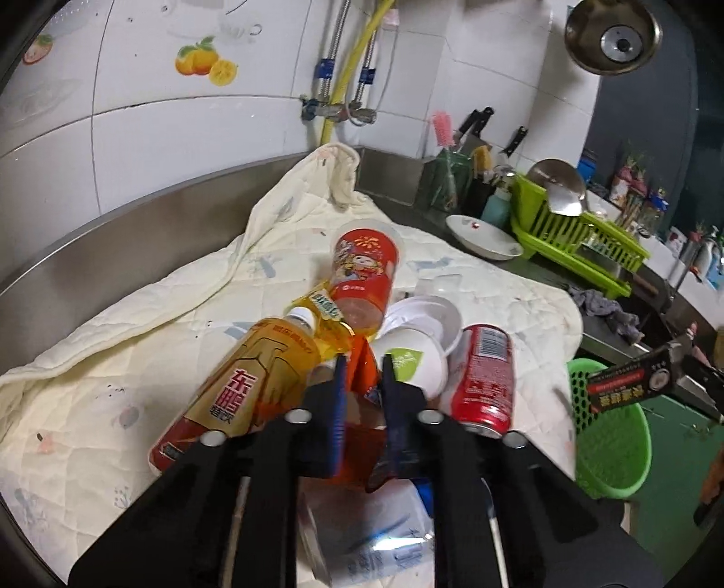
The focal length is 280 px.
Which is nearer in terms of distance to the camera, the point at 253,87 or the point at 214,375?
the point at 214,375

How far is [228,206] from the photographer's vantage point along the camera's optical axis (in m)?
0.340

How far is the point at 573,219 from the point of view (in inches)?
18.87

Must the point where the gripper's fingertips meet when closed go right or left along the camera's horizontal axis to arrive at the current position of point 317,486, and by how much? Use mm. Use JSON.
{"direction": "left", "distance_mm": 22}

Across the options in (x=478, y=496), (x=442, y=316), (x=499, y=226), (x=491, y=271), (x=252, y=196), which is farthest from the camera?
(x=499, y=226)

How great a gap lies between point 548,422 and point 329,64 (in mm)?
607

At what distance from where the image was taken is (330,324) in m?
0.232

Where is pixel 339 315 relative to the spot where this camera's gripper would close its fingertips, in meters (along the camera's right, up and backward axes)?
(-0.021, 0.015, -0.106)

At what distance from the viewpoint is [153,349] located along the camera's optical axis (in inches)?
8.17

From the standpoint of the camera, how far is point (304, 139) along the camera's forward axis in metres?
0.465

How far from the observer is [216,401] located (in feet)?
0.432

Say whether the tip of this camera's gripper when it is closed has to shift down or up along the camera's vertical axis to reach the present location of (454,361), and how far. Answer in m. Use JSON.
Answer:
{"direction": "down", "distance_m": 0.023}

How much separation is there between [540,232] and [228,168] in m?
0.630

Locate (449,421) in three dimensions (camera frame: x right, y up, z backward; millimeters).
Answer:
(25, -39, -74)

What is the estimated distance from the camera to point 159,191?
0.241 meters

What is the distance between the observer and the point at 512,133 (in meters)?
0.679

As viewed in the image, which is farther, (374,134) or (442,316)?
(374,134)

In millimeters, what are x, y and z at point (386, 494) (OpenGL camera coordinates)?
(11, -100, -112)

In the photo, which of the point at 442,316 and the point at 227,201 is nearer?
the point at 442,316

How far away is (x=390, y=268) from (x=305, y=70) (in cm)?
38.5

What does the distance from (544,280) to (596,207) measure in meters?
0.344

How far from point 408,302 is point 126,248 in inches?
12.45

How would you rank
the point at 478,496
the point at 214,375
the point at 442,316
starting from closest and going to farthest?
the point at 478,496 → the point at 214,375 → the point at 442,316

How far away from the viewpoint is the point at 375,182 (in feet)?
2.306

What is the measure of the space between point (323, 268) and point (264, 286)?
0.088 m

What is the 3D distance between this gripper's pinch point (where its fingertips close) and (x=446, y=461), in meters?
0.075

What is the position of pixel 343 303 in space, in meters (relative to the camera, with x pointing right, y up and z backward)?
(-0.018, -0.010, -0.246)
